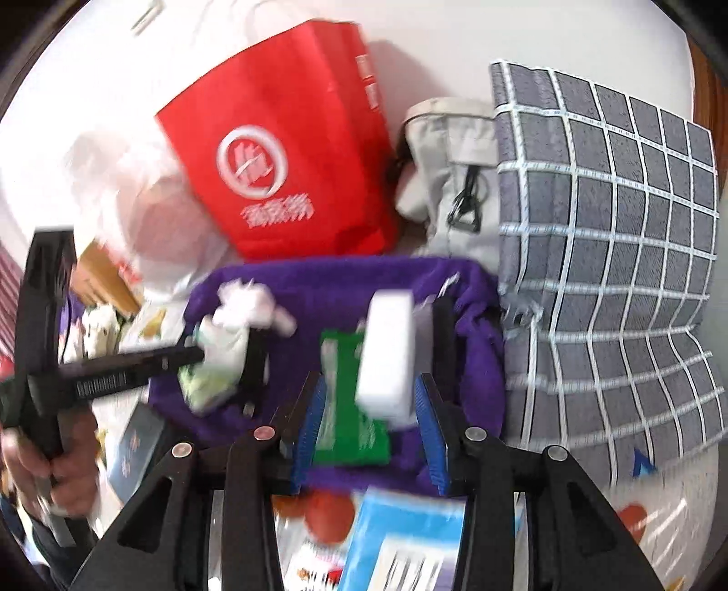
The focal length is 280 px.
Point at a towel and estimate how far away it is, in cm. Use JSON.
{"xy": [318, 291], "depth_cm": 31.1}
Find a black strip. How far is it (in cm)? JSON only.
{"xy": [443, 336], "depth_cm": 22.2}
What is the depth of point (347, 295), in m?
0.30
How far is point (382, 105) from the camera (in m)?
0.27
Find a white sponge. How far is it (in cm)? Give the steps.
Position in the image: (387, 355)
Edge pixels: (360, 359), (415, 360)
Span in pixels = √((415 − 360)² + (360 − 359)²) = 55 px
True span ≈ 3.4 cm
Depth = focal length × true span / span in pixels = 280 × 3.4 / 55 = 17.3 cm
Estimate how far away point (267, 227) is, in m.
0.32
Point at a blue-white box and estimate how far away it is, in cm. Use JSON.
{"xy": [404, 541], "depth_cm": 10.8}
